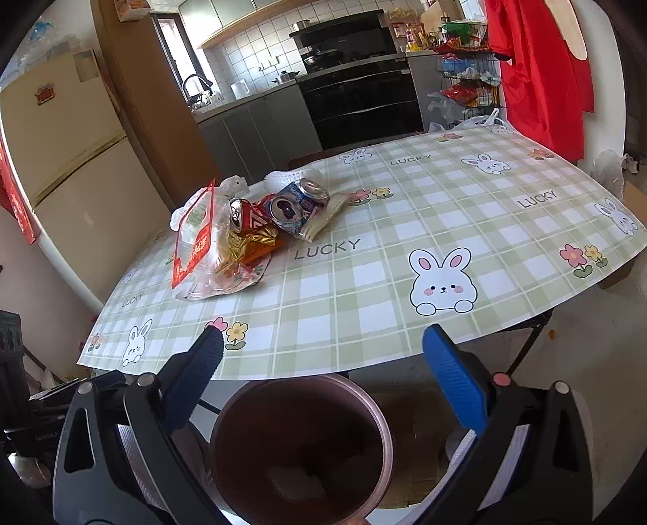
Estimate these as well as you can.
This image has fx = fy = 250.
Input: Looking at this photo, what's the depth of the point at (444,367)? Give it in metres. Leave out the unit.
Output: 0.085
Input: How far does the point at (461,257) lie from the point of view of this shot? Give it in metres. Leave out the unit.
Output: 0.252
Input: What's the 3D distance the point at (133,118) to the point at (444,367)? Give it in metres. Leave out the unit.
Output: 1.117
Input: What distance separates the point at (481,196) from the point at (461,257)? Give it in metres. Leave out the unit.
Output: 0.144
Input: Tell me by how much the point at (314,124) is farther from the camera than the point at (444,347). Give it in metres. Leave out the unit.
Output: 1.846
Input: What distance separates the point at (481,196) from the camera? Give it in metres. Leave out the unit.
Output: 0.319
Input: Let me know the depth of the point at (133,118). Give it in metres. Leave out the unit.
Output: 0.628
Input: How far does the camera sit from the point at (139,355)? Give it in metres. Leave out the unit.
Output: 0.298
